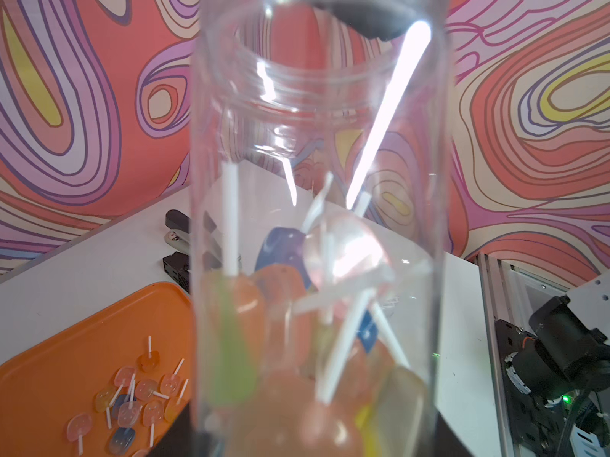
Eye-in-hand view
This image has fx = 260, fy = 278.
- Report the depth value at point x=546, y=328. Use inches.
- about 13.8in
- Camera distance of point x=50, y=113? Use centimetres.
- about 38.1cm
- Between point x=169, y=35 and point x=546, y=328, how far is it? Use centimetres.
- about 78.8cm
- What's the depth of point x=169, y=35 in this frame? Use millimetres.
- about 506mm
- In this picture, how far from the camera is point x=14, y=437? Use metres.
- about 0.249m
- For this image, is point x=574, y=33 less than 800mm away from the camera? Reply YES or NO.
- YES
